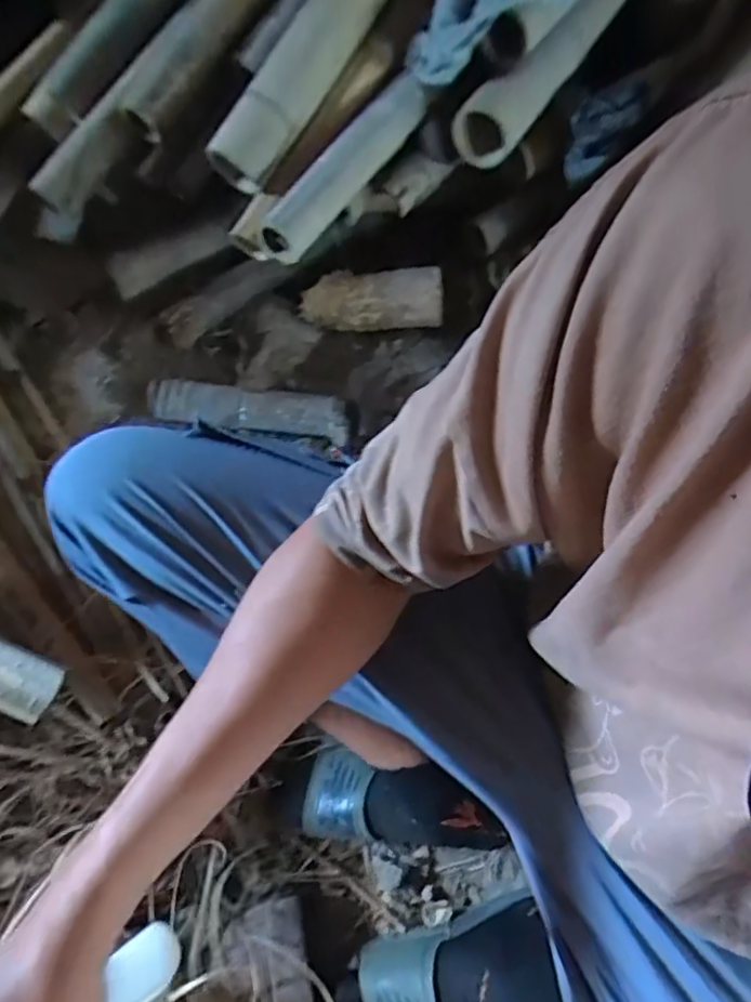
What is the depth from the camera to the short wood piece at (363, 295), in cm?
90.0
